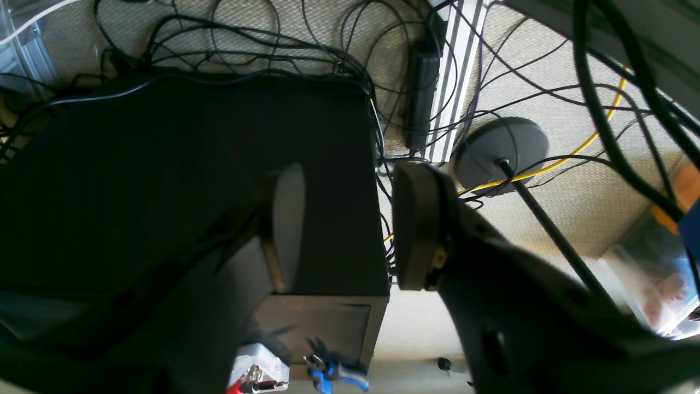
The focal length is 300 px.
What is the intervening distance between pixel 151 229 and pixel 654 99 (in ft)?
1.338

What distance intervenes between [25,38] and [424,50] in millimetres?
741

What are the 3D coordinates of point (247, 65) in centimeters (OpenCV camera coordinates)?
(-21.6, -26.9, 58.9)

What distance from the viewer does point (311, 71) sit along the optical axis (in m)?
0.600

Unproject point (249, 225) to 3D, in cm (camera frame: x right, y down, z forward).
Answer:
(-3.2, 0.8, 9.0)

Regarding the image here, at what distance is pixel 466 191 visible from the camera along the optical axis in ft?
2.671

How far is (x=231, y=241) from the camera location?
8.3 centimetres

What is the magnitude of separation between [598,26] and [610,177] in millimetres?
863

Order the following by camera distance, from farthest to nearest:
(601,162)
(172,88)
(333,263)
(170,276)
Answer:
(601,162) → (172,88) → (333,263) → (170,276)

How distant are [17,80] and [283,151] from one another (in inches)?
23.42

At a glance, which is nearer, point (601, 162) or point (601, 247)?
point (601, 162)

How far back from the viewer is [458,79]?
1.908 ft

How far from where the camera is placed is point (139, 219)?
0.301 meters

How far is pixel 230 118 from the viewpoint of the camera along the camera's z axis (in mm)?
455

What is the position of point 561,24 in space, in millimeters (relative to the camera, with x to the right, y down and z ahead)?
(165, -141, 235)

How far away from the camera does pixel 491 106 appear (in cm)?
67.5

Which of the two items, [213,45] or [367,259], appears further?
[213,45]

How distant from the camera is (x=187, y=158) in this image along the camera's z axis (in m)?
0.378

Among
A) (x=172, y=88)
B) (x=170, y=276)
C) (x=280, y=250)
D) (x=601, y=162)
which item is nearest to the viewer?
(x=170, y=276)

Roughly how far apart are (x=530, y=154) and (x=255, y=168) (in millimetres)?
694

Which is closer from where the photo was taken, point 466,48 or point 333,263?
point 333,263

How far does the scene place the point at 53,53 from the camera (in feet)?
1.907

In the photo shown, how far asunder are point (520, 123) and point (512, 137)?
0.035m
